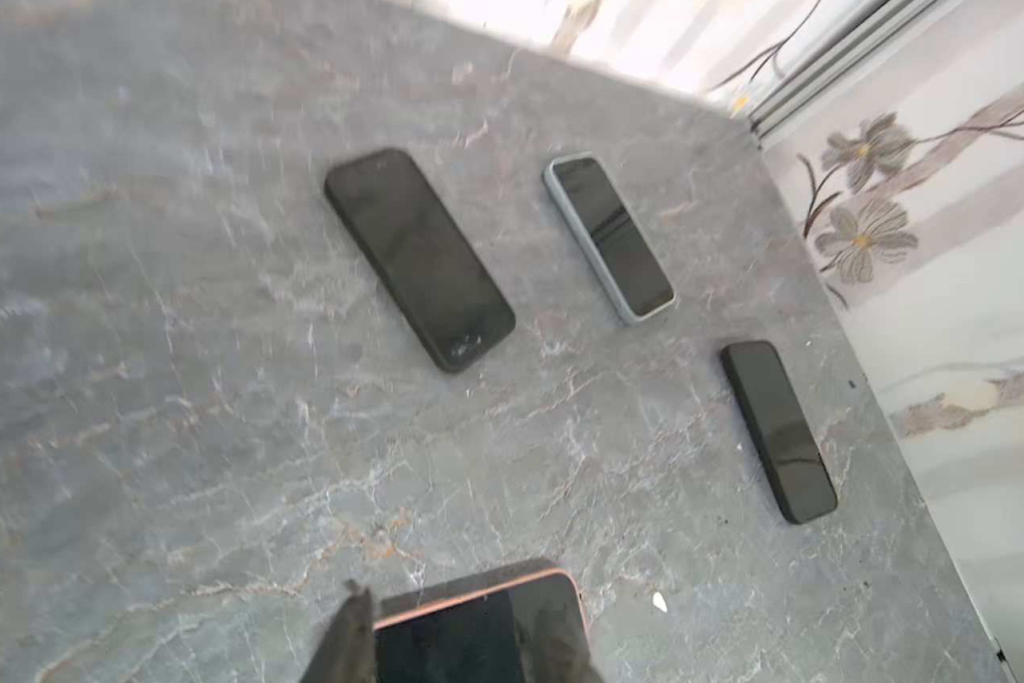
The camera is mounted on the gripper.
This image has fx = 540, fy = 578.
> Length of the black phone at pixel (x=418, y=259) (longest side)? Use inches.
5.9 in or so.
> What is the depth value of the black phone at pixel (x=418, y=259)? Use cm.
Roughly 35.7 cm.
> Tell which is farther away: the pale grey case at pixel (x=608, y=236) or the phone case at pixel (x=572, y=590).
That would be the pale grey case.
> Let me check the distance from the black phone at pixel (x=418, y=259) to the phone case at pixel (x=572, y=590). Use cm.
21.5 cm
